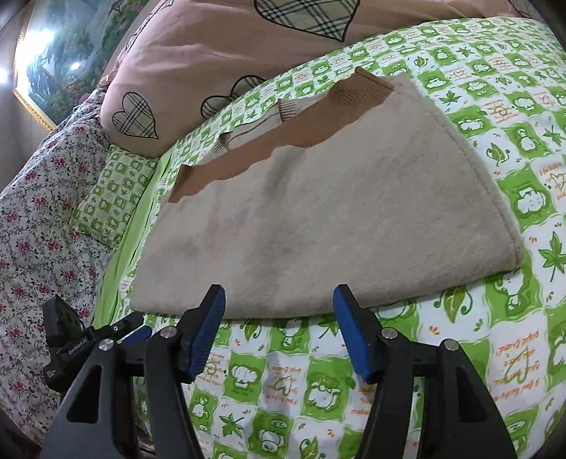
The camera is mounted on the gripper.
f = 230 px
| pixel (215,374) z distance from camera | 176 millimetres |
| camera proximity pixel (260,414) vs pixel (101,253) | Pixel (260,414) |
| camera depth of pixel (397,127) | 178 millimetres |
| pixel (247,92) vs pixel (308,67) farther | Pixel (247,92) |
| camera-to-pixel (287,72) distance | 399 millimetres |
